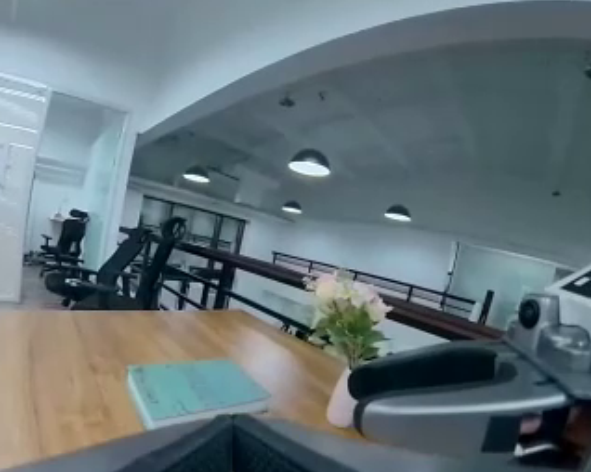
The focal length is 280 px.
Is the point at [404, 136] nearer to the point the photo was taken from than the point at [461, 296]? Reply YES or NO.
YES
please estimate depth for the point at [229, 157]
around 5.50 meters
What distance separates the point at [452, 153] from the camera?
around 4.11 meters
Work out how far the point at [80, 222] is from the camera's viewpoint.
around 3.08 meters
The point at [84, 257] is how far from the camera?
around 3.03 meters
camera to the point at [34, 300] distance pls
around 2.09 meters
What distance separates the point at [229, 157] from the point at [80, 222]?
around 3.18 meters
